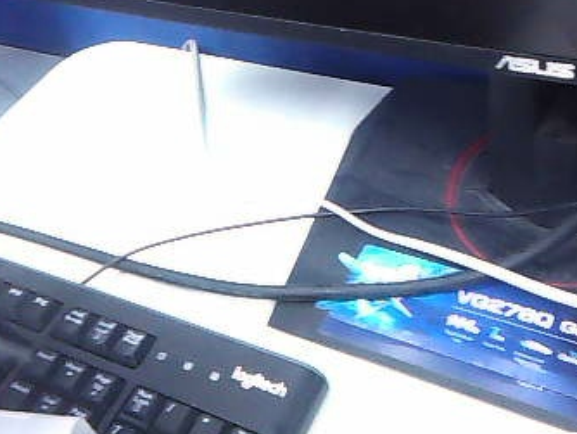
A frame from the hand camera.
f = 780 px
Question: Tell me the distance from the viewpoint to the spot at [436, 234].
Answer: Approx. 0.422 m.

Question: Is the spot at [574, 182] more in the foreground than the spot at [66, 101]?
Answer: Yep.

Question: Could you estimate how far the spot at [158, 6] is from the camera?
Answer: Approx. 0.383 m.

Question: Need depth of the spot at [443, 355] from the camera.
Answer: Approx. 0.377 m.

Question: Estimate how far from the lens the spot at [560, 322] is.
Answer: Approx. 0.372 m.

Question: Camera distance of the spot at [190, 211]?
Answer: Approx. 0.489 m.

